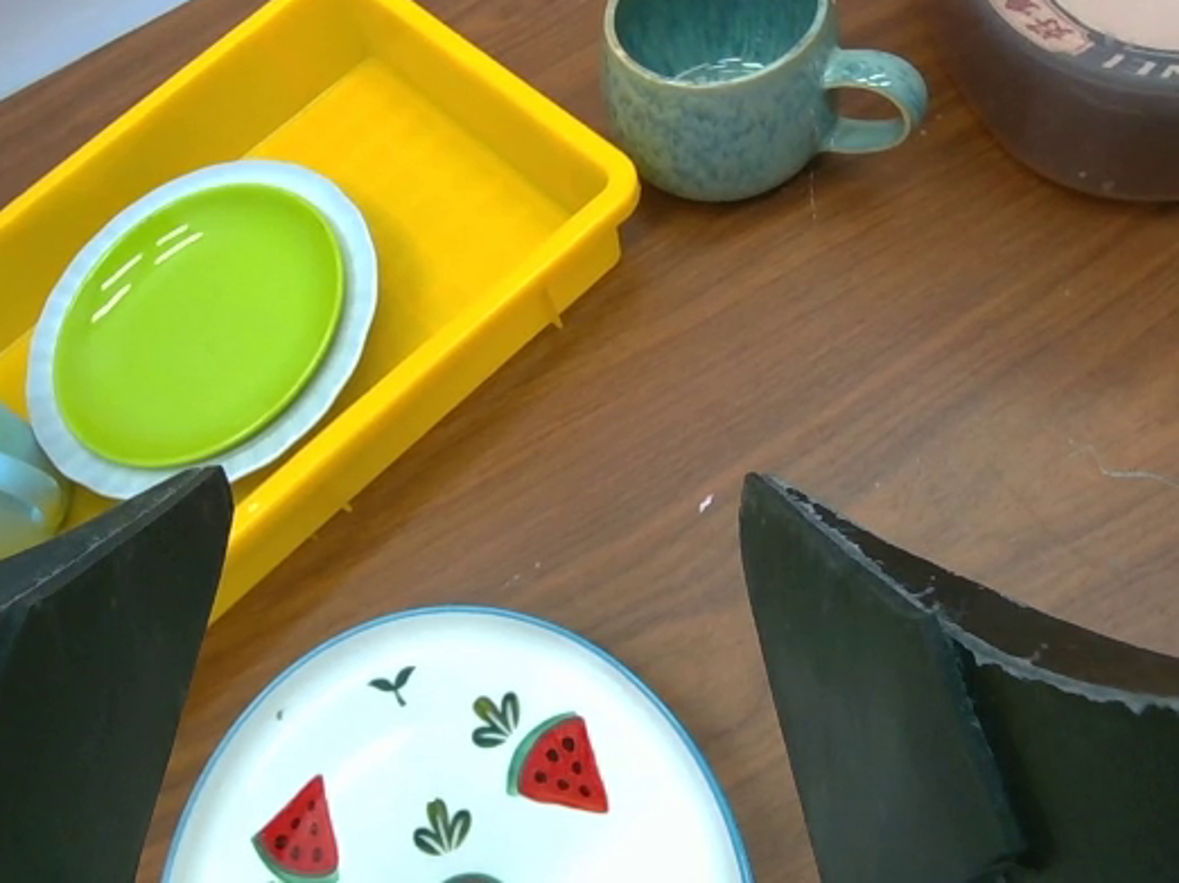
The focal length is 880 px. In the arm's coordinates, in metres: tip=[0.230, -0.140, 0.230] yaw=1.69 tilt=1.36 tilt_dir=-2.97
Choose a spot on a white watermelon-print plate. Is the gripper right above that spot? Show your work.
White watermelon-print plate: pixel (448, 746)
Going straight down, the gripper lands at: (637, 675)
Offset right in the picture ≈ -0.072 m
Offset up in the picture ≈ -0.021 m
Picture right, in the arm's axes = (cos(yaw), sin(yaw)) = (cos(1.69), sin(1.69)) = (-0.119, 0.993)
Picture up, in the arm's axes = (-sin(yaw), cos(yaw)) = (-0.993, -0.119)
Move = offset right × picture right + offset up × picture up = -0.072 × (-0.119, 0.993) + (-0.021) × (-0.993, -0.119) = (0.029, -0.069) m
New position = tip + move = (0.230, -0.140) + (0.029, -0.069) = (0.259, -0.209) m
Length of the move = √(0.029² + (-0.069)²) = 0.075 m
Lined up (within 0.02 m)? 0.075 ≥ 0.02, so no
